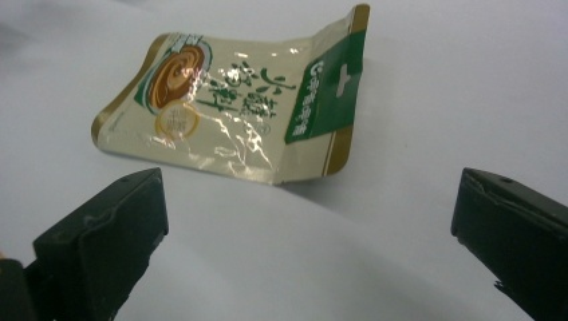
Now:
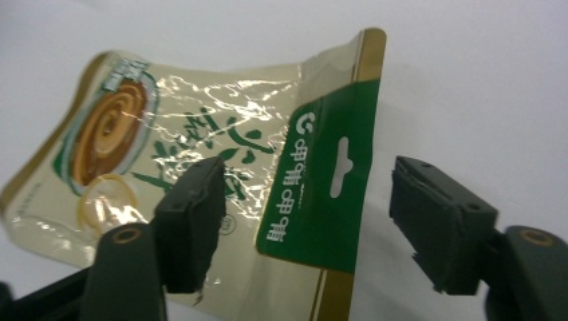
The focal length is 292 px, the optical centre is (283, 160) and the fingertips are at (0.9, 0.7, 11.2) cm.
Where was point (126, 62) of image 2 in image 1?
[186, 34]
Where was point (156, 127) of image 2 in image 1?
[210, 73]
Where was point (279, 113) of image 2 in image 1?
[297, 66]
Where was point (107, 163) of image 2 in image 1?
[176, 94]
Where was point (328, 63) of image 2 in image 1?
[331, 30]
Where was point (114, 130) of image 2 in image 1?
[182, 73]
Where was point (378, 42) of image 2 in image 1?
[365, 11]
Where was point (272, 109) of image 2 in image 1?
[293, 63]
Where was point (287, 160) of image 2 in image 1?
[304, 91]
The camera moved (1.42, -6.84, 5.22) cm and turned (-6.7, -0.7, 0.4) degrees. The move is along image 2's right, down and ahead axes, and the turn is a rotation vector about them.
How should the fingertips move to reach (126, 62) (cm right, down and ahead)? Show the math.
In image 1: (186, 34)
Lens distortion: small
Without the rotation = (186, 34) rotated by (6.7, 0.7, -0.4) degrees = (183, -7)
Disparity in y = -7 - 62 = -69 px
Pixels from centre = -7 - 160 = -167 px
Depth = (focal length * move down - pixels from centre * move ahead) / disparity = (292 * (-6.84) - (-167) * 5.22) / (-69) = (-1997.28 - (-871.74)) / (-69) = -1125.54 / (-69) = 16.3 cm
Right of the camera = (x - centre x) * depth / focal length = (126 - 283) * 16.3 / 292 = -8.8 cm
Down from the camera = (y - centre y) * depth / focal length = (62 - 160) * 16.3 / 292 = -5.5 cm
From the fingertips = (right, down, depth) - fingertips = (-8.8, -5.5, 16.3) - (0.9, 0.7, 11.2) = (-9.7, -6.2, 5.1) cm
Is that point where the fingertips would close? no
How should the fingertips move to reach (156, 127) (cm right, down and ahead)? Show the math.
In image 1: (210, 73)
Lens distortion: small
Without the rotation = (210, 73) rotated by (6.7, 0.7, -0.4) degrees = (210, 35)
Disparity in y = 35 - 127 = -92 px
Pixels from centre = 35 - 160 = -125 px
Depth = (focal length * move down - pixels from centre * move ahead) / disparity = (292 * (-6.84) - (-125) * 5.22) / (-92) = (-1997.28 - (-652.5)) / (-92) = -1344.78 / (-92) = 14.6 cm
Right of the camera = (x - centre x) * depth / focal length = (156 - 283) * 14.6 / 292 = -6.4 cm
Down from the camera = (y - centre y) * depth / focal length = (127 - 160) * 14.6 / 292 = -1.7 cm
From the fingertips = (right, down, depth) - fingertips = (-6.4, -1.7, 14.6) - (0.9, 0.7, 11.2) = (-7.3, -2.4, 3.4) cm
Is that point where the fingertips would close? no
